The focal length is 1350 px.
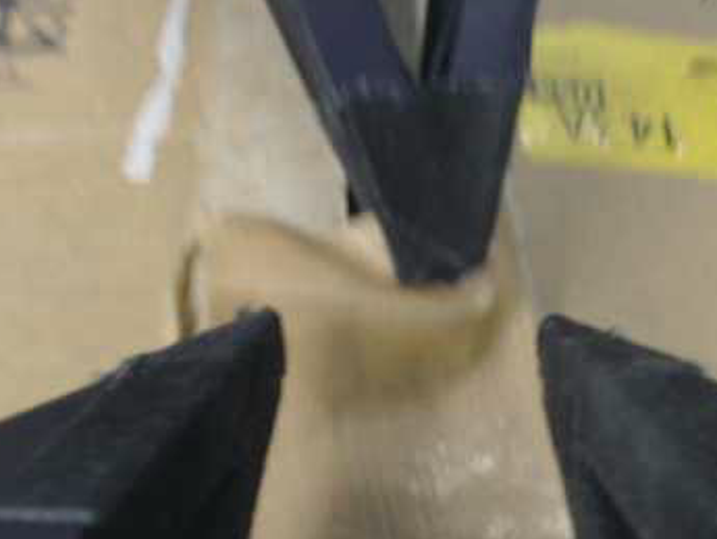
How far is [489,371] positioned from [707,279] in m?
0.045

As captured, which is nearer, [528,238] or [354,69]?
[354,69]

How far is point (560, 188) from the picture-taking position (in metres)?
0.224

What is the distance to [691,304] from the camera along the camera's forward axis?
0.695ft

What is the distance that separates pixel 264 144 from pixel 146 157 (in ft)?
0.063

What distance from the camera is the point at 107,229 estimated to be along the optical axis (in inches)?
8.38

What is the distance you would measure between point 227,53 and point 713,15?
0.092 m

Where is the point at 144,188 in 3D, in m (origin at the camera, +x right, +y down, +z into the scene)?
(-0.034, -0.013, 0.218)

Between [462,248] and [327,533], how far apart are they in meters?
0.042

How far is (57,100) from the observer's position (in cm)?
22.9

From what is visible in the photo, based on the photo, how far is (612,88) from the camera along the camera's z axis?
0.782 feet

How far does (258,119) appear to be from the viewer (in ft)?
0.747

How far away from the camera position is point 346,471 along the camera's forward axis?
18.4 centimetres

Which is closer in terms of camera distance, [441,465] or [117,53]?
[441,465]

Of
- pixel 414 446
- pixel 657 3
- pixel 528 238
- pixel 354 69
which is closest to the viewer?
pixel 354 69

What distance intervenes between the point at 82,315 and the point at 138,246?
15 millimetres

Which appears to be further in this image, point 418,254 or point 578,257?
point 578,257

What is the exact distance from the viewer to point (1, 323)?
0.201m

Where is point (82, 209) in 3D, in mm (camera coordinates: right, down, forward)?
(-43, -9, 215)

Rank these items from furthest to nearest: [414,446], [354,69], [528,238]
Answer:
1. [528,238]
2. [414,446]
3. [354,69]

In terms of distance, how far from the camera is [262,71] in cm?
23.4

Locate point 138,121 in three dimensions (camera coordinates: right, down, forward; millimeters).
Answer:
(-36, -24, 227)

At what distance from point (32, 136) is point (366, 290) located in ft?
0.230
